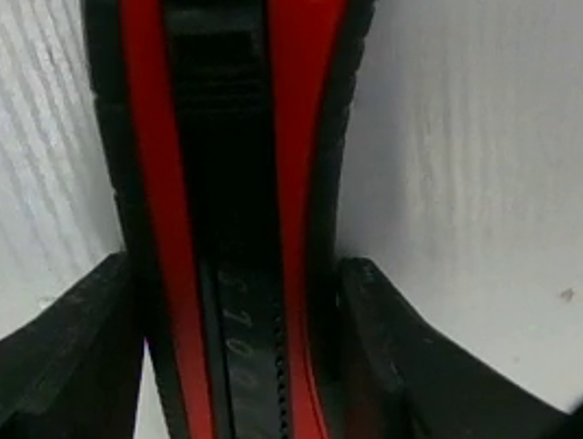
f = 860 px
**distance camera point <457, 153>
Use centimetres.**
14.0cm

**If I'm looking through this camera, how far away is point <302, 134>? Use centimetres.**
11.9cm

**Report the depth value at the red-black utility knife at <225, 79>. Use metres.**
0.114m

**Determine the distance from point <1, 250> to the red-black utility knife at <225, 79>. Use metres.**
0.058m

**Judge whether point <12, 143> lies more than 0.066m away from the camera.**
Yes

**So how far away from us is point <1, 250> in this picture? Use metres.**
0.146m

